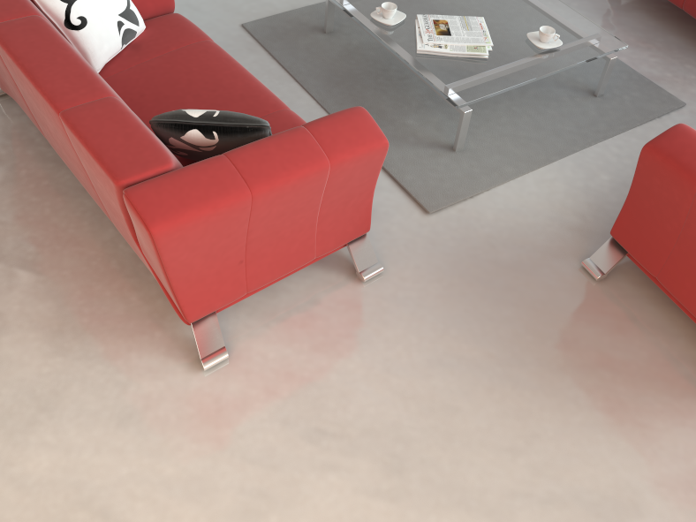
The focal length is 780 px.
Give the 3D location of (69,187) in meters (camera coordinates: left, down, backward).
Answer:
(1.17, -0.31, -3.29)

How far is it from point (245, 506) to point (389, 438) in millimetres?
516

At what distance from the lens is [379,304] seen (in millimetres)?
2993

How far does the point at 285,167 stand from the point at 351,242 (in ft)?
2.13

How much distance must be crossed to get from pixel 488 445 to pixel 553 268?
89 cm

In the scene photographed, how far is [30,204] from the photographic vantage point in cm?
321

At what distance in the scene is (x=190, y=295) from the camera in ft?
8.50

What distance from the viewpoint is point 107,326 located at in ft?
9.27

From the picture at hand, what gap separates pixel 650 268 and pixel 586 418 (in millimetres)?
680

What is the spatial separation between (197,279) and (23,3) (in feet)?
4.22

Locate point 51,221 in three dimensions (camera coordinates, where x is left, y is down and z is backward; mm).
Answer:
(1193, -160, -3153)

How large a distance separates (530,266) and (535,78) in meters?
0.97

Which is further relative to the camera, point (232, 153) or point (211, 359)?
point (211, 359)

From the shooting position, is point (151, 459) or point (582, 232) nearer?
point (151, 459)

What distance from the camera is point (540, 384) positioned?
280 cm

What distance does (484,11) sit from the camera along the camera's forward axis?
3978 mm

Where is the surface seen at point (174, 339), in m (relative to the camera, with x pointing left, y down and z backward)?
(0.62, 0.28, -2.81)

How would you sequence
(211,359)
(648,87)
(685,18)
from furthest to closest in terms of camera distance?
1. (685,18)
2. (648,87)
3. (211,359)

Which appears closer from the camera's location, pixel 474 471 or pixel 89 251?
pixel 474 471

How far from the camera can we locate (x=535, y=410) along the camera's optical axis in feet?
8.95

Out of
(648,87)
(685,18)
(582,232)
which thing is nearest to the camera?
(582,232)

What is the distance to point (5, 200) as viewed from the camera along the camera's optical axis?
3.21 meters

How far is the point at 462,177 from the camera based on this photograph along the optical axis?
3511mm
